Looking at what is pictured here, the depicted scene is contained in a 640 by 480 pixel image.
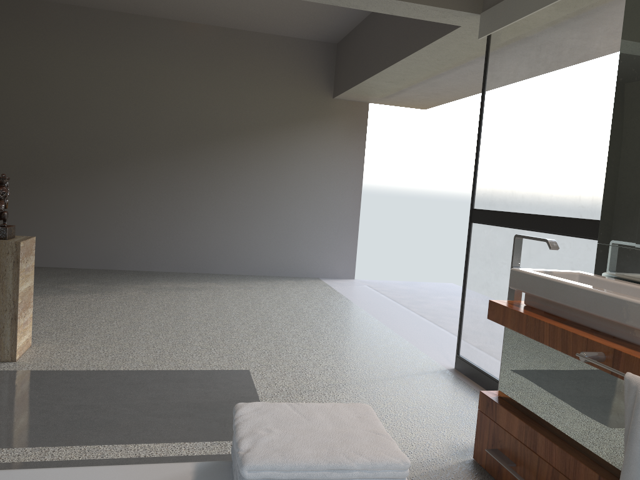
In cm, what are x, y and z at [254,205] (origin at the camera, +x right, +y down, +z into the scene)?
(-82, -37, 696)

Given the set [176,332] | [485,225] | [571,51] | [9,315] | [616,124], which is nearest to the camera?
[616,124]

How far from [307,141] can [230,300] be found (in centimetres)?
258

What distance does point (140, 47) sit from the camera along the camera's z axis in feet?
21.2

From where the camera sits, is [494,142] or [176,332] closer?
[176,332]

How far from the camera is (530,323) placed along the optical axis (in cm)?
209

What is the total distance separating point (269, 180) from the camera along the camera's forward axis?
6.97 m

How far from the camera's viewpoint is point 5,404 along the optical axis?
261cm

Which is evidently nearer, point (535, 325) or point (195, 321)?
point (535, 325)

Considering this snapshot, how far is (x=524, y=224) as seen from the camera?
10.1 ft

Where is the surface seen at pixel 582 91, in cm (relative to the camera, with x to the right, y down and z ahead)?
(237, -129, 499)

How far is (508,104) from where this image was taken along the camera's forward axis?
19.1ft

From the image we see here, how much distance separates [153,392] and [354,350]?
1.55 m

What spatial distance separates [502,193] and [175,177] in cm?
376

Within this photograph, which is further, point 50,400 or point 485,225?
point 485,225

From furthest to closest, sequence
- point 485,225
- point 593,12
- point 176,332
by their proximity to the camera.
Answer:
point 593,12 > point 485,225 > point 176,332

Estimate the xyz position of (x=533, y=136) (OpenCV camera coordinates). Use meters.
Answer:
(2.08, -0.96, 5.41)

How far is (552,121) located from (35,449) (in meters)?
4.90

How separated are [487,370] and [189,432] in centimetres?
625

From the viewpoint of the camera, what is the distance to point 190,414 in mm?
2660

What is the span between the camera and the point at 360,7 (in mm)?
3559

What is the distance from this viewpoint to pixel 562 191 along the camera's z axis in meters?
5.00

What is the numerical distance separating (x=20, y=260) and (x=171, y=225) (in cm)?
359
